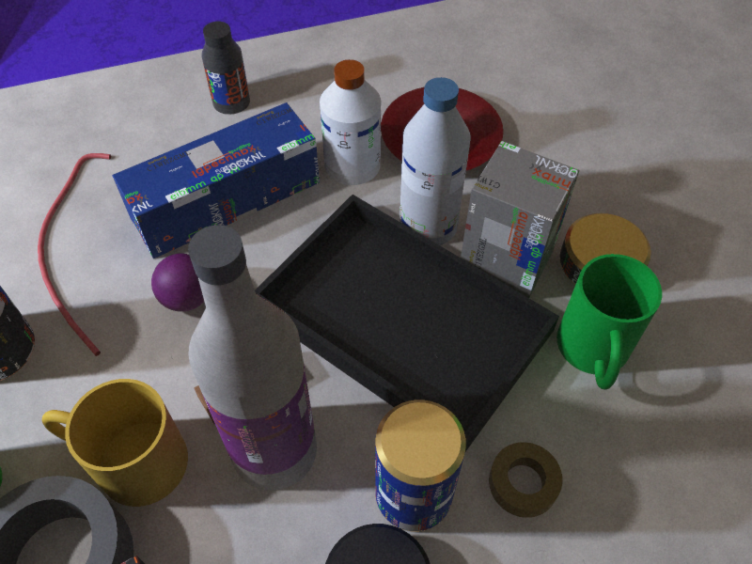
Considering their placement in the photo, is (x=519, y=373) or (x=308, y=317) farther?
(x=308, y=317)

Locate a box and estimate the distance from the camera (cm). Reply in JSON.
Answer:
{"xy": [219, 178], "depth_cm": 75.8}

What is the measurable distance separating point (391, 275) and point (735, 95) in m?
0.50

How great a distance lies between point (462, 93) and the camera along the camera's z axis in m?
0.91

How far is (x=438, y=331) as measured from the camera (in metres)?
0.74

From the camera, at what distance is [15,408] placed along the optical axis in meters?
0.69

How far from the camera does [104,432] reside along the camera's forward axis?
658mm

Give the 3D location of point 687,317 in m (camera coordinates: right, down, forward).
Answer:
(0.309, 0.035, 0.751)

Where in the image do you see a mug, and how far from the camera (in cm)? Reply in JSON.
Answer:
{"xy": [601, 332], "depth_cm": 65.7}

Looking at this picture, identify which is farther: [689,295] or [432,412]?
[689,295]

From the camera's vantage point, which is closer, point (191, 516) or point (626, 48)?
point (191, 516)

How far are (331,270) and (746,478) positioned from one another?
42.8 cm

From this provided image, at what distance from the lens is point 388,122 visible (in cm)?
88.1

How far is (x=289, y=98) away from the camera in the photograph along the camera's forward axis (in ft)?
3.04

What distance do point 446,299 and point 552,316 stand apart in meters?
0.10

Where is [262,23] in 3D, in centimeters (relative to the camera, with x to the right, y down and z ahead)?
(-31.7, -72.5, 212.3)

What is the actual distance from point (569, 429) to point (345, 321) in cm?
23.3

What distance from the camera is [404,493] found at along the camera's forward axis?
1.827ft

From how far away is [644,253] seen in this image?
29.59 inches
